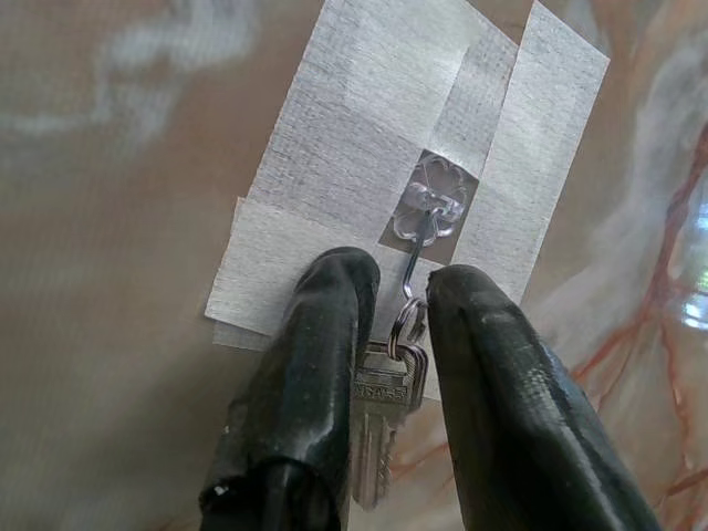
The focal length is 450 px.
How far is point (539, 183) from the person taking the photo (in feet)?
0.439

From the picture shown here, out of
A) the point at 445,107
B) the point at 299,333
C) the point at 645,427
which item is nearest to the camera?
the point at 299,333

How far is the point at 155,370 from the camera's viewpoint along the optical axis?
4.01 inches

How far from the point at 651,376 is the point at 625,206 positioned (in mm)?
89

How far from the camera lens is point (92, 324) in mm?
94

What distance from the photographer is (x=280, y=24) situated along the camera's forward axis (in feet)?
0.306

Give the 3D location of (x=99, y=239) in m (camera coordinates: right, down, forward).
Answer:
(-0.051, -0.004, 0.090)

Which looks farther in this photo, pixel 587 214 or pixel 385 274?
pixel 587 214

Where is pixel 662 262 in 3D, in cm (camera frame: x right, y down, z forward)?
(12.4, 0.2, 17.4)

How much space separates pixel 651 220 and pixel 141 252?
0.173 metres

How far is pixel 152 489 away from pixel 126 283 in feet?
0.177

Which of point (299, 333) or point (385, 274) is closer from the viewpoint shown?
point (299, 333)

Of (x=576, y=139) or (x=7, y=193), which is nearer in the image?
(x=7, y=193)

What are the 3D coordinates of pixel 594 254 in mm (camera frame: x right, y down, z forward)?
(86, -1, 154)

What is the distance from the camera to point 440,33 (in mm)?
109

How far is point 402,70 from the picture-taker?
108 mm

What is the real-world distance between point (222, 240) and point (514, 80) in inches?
3.56

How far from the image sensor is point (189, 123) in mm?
91

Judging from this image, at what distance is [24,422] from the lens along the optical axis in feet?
0.304

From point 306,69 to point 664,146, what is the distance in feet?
0.444

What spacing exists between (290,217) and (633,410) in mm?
184

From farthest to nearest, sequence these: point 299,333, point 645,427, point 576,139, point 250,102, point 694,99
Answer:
point 645,427 > point 694,99 > point 576,139 > point 250,102 > point 299,333

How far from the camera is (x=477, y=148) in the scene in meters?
0.122
